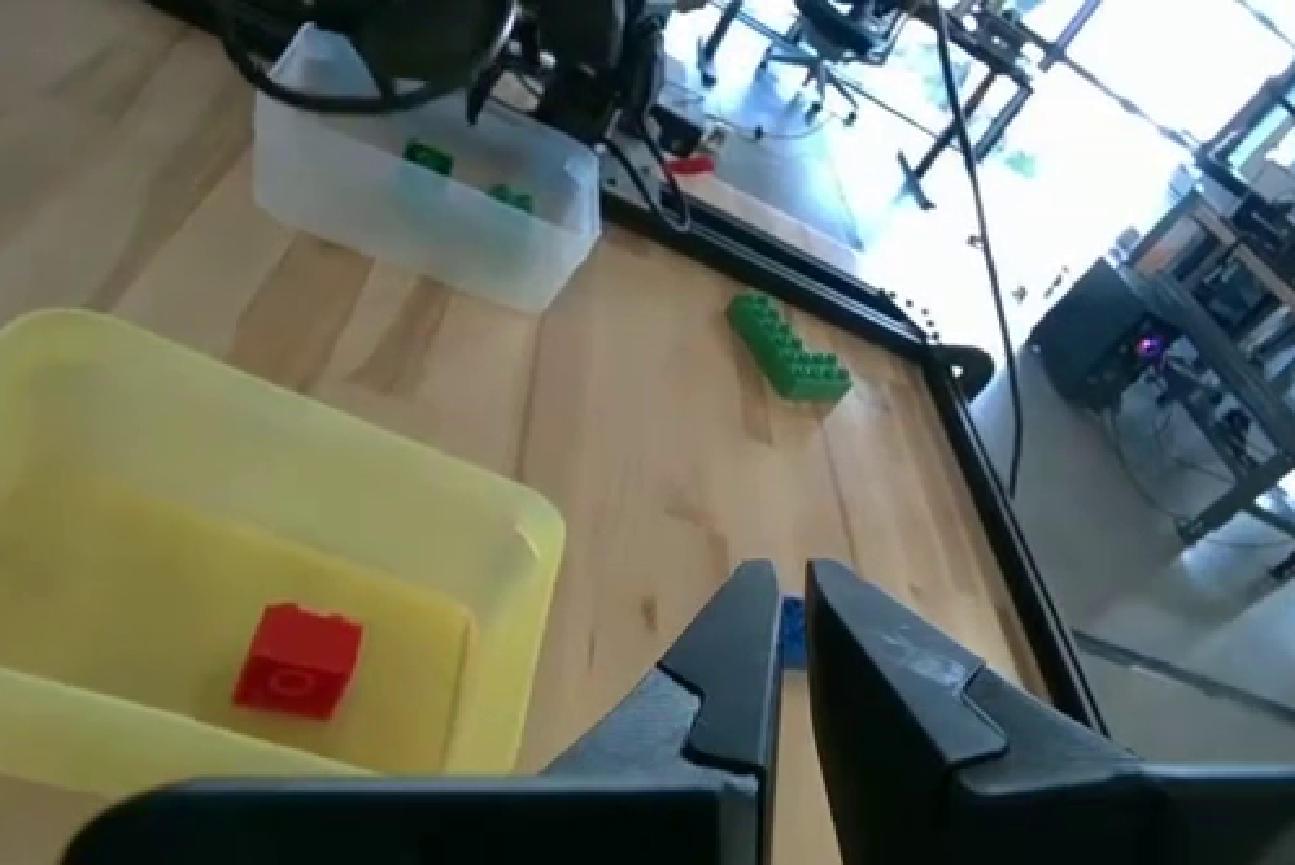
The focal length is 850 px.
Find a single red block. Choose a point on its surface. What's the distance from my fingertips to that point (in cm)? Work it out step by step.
Where the fingertips would meet: at (812, 609), depth ≈ 10.9 cm
Single red block: at (297, 658), depth ≈ 26.8 cm
Ahead = object depth - fingertip depth = 26.8 - 10.9 = 15.9 cm
Right of the fingertips ≈ -14.8 cm
Down from the fingertips ≈ 4.3 cm
Straight-line distance = √(ahead² + right² + down²) = √(15.9² + (-14.8)² + 4.3²) = 22.1 cm
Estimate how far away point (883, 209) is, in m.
3.769
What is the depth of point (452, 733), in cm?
30.9
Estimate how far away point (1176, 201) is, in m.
3.734
